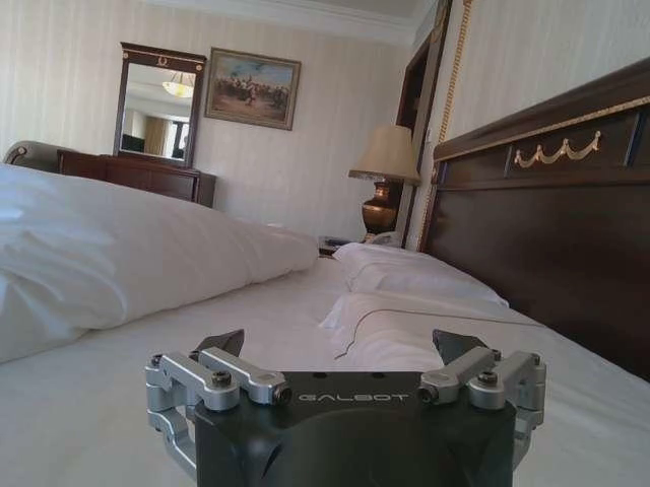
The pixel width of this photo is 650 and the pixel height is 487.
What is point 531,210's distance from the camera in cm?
105.7

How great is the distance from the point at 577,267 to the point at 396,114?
3.06m

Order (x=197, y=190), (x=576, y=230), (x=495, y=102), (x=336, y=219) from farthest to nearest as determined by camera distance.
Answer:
1. (x=336, y=219)
2. (x=197, y=190)
3. (x=495, y=102)
4. (x=576, y=230)

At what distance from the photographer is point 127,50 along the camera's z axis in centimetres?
345.7

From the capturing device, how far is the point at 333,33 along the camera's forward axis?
3.54 metres

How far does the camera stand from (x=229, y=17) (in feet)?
11.54

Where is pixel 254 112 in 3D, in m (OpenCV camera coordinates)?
(-0.598, -1.217, 3.618)

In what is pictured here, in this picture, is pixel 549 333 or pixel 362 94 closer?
pixel 549 333

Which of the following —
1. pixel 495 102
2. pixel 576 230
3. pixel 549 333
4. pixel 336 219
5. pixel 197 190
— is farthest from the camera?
pixel 336 219

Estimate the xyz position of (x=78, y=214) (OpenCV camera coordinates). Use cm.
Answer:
(-38.8, -5.0, 63.5)

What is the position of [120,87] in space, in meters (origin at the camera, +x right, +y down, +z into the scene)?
(-1.786, -1.414, 3.534)

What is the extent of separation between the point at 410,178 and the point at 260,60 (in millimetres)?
2090

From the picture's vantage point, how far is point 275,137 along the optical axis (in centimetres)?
365.5

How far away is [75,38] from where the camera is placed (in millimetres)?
3526

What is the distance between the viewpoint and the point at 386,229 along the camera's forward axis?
96.23 inches

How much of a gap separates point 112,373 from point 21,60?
426.4 cm

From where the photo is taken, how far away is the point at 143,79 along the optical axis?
3.53 m

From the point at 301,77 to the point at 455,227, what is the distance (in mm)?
2558

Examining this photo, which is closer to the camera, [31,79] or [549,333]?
[549,333]

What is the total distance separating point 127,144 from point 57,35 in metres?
1.13

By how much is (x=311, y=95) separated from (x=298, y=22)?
644 millimetres

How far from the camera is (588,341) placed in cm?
78.7

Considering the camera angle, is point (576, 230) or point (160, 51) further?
point (160, 51)
